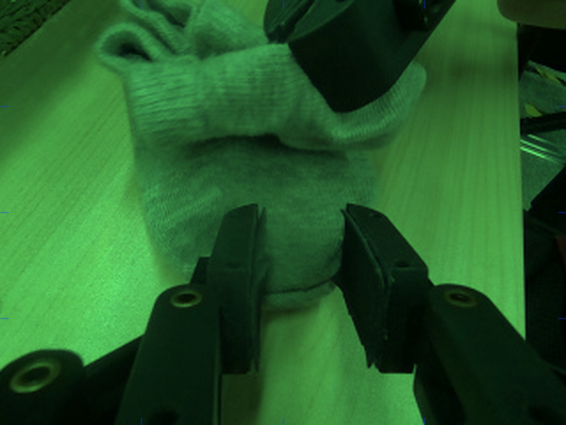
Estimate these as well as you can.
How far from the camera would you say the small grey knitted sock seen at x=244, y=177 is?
0.091 m
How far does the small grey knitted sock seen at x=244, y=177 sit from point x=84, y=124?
0.070 m
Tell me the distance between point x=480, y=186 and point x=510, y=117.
0.051 m
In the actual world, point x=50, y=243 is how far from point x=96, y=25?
0.093 m
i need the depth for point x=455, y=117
0.172 m
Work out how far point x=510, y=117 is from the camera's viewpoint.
0.182 m
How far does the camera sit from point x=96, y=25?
0.147 m
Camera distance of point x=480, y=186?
0.156 m
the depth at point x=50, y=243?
0.105 m
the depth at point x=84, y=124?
0.125 m
